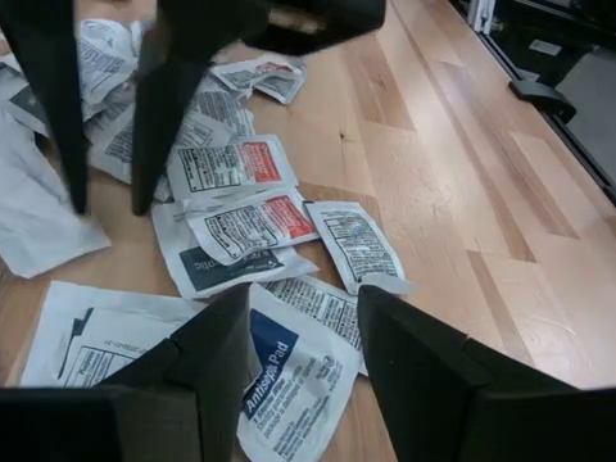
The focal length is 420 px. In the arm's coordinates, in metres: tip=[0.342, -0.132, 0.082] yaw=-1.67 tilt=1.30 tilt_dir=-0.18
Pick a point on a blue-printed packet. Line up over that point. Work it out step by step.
Blue-printed packet: at (285, 372)
Spot straight below the gripper: (272, 375)
Offset right in the picture ~ 0.005 m
Offset up in the picture ~ 0.002 m
Picture right, in the arm's axes = (cos(yaw), sin(yaw)) = (cos(-1.67), sin(-1.67)) = (-0.099, -0.995)
Picture up, in the arm's axes = (-sin(yaw), cos(yaw)) = (0.995, -0.099)
Move = offset right * picture right + offset up * picture up = 0.005 * (-0.099, -0.995) + 0.002 * (0.995, -0.099) = (0.001, -0.005) m
Target = tip + move = (0.342, -0.132) + (0.001, -0.005) = (0.343, -0.137) m
Length of the move = sqrt(0.001**2 + (-0.005)**2) = 0.005 m
Lined up before moving (within 0.02 m)? 0.005 < 0.02, so yes
